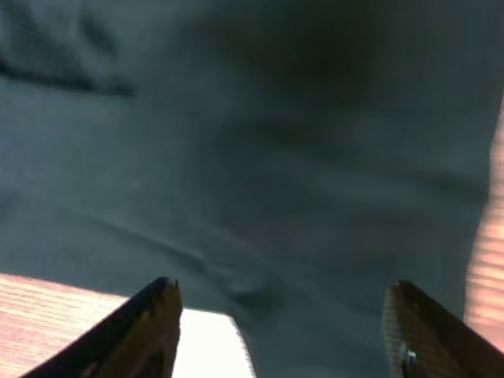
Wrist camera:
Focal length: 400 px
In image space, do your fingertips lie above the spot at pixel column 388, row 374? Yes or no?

Yes.

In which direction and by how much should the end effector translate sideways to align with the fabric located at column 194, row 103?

Left 40 mm.

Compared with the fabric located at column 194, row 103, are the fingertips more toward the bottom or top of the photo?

Bottom.

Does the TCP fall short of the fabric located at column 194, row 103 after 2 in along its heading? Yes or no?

Yes.

